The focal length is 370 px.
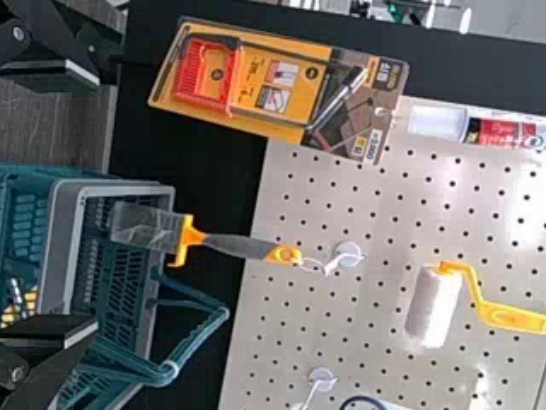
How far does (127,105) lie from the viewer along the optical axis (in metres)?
0.564

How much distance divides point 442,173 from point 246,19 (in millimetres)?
351

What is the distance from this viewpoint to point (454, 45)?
504mm

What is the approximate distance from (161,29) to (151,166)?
211mm

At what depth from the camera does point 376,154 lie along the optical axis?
0.384 m

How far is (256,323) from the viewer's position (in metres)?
0.522

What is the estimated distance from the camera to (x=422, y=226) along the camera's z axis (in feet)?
1.552

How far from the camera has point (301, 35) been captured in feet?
1.741

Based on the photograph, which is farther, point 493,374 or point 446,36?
point 446,36

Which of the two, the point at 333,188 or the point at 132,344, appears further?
the point at 132,344

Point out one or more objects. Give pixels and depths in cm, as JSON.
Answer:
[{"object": "basket", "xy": [57, 257], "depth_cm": 33.2}]

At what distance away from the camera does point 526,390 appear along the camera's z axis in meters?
0.464

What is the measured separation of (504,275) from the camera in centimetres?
45.9

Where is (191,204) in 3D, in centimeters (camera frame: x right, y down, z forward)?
(-12.2, -0.1, 55.6)

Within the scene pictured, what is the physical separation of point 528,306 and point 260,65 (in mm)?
438

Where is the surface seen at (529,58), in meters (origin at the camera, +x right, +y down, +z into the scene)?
(0.341, -0.194, 0.491)

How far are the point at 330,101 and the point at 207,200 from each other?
243 millimetres
